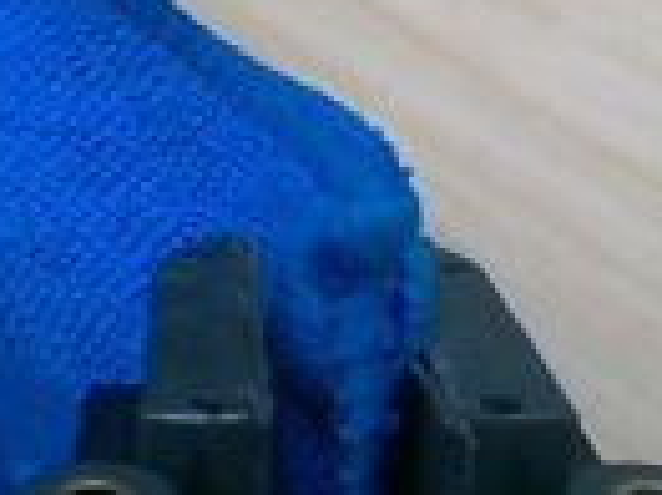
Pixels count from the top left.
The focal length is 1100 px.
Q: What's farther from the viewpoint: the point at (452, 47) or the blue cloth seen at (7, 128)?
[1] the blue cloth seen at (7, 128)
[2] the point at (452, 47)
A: 2
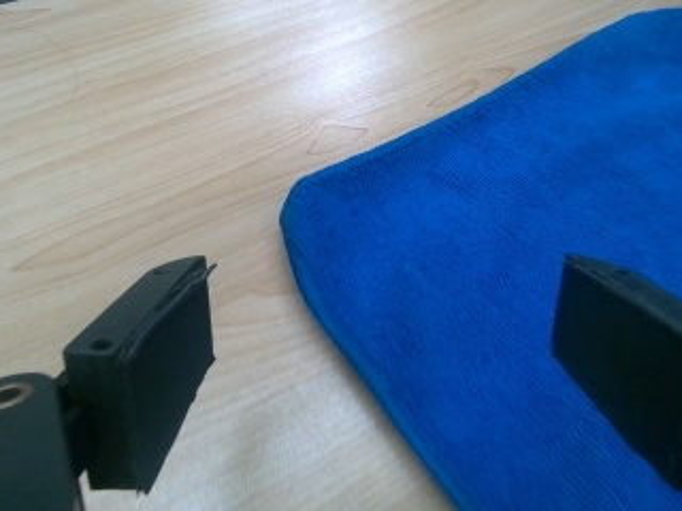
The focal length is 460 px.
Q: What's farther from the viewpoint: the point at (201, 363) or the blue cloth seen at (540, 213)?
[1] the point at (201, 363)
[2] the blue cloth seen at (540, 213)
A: 2
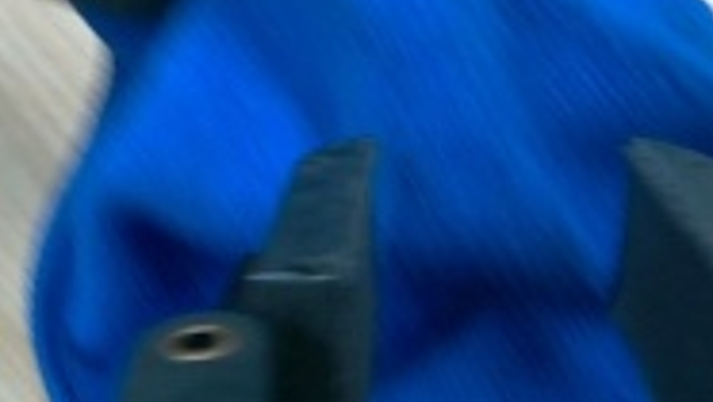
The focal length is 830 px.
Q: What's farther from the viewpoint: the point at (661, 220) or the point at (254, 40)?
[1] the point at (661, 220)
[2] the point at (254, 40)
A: 2
